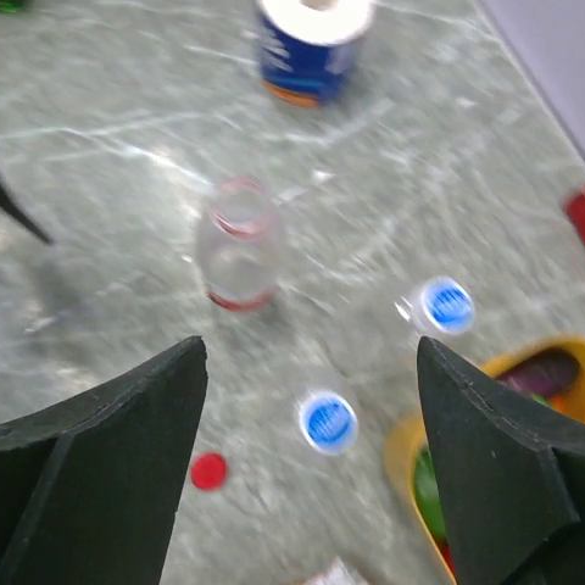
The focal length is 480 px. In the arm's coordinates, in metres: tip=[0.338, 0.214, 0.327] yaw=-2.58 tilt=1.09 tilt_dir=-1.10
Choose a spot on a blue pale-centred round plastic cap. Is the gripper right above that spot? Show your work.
Blue pale-centred round plastic cap: pixel (328, 422)
Spot straight below the gripper: (265, 377)
Offset right in the image ≈ 0.025 m
Offset up in the image ≈ -0.028 m
Image right, in the arm's axes = (cos(yaw), sin(yaw)) = (cos(-2.58), sin(-2.58)) = (-0.846, -0.533)
Image up, in the arm's axes = (-sin(yaw), cos(yaw)) = (0.533, -0.846)
Move = offset right · image right + offset up · image up = 0.025 · (-0.846, -0.533) + (-0.028) · (0.533, -0.846) = (-0.036, 0.010) m
Goal = tip + move = (0.338, 0.214) + (-0.036, 0.010) = (0.302, 0.224) m
Length of the move = √((-0.036)² + 0.010²) = 0.037 m
Lined up (within 0.02 m)? 0.037 ≥ 0.02, so no
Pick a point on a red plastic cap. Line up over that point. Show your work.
Red plastic cap: pixel (207, 471)
Spot straight below the gripper: (265, 377)
Offset right in the image ≈ -0.049 m
Offset up in the image ≈ -0.081 m
Image right, in the arm's axes = (cos(yaw), sin(yaw)) = (cos(-2.58), sin(-2.58)) = (-0.846, -0.533)
Image up, in the arm's axes = (-sin(yaw), cos(yaw)) = (0.533, -0.846)
Move = offset right · image right + offset up · image up = -0.049 · (-0.846, -0.533) + (-0.081) · (0.533, -0.846) = (-0.002, 0.095) m
Goal = tip + move = (0.338, 0.214) + (-0.002, 0.095) = (0.336, 0.309) m
Length of the move = √((-0.002)² + 0.095²) = 0.095 m
Lined up already (within 0.02 m)? 0.095 ≥ 0.02, so no
